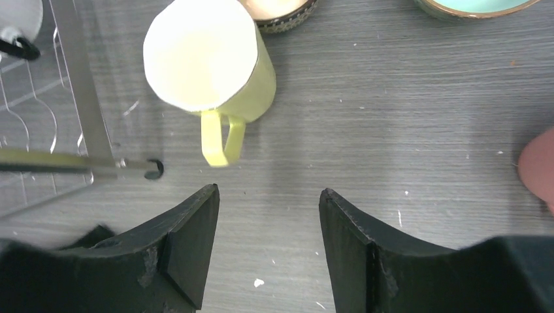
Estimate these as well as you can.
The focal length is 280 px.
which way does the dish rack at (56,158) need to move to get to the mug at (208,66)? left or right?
Right
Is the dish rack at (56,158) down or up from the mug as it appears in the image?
Down
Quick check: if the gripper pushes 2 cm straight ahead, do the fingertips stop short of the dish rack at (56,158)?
Yes
